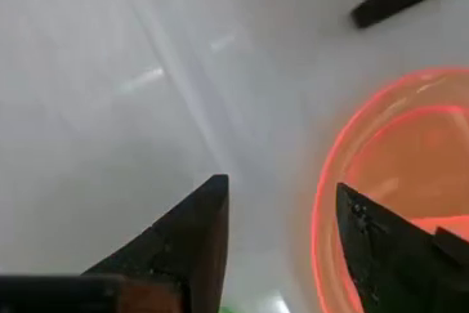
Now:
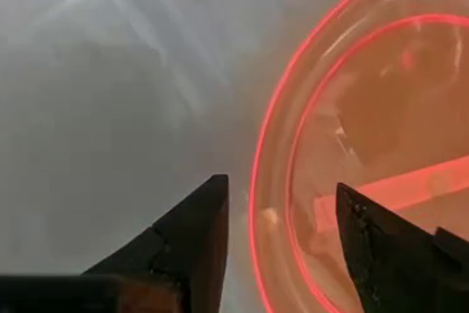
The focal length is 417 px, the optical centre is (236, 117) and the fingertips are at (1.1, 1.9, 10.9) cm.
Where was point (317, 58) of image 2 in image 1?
[364, 130]
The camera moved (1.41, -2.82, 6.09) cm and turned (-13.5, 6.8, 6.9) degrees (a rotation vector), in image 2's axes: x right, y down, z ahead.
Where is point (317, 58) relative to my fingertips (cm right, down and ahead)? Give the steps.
Match in image 1: (364, 130)
Lens distortion: small
Corrected for the turn = (364, 130) rotated by (13.5, -6.8, -6.9) degrees = (309, 19)
Disparity in y = 19 − 58 = -39 px
Pixels from centre = 19 − 117 = -98 px
Depth = (focal length × move down − pixels from centre × move ahead) / disparity = (417 × (-2.82) − (-98) × 6.09) / (-39) = (-1175.94 − (-596.82)) / (-39) = -579.12 / (-39) = 14.8 cm
Right of the camera = (x − centre x) × depth / focal length = (317 − 236) × 14.8 / 417 = 2.9 cm
Down from the camera = (y − centre y) × depth / focal length = (58 − 117) × 14.8 / 417 = -2.1 cm
From the fingertips = (right, down, depth) − fingertips = (2.9, -2.1, 14.8) − (1.1, 1.9, 10.9) = (1.8, -4.0, 3.9) cm
Would closing now pinch that exact spot? no
